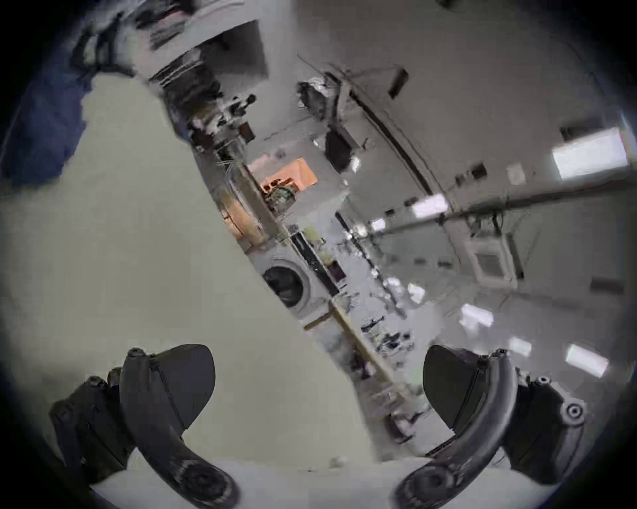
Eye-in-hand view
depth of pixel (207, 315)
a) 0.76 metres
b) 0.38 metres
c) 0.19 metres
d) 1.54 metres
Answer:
b) 0.38 metres
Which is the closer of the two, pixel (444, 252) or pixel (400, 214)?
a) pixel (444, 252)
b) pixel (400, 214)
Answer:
a) pixel (444, 252)
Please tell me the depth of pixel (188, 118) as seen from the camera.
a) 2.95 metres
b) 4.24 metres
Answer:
a) 2.95 metres
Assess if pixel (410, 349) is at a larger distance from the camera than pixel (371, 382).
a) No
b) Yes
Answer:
b) Yes
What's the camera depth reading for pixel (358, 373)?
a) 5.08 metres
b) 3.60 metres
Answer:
b) 3.60 metres
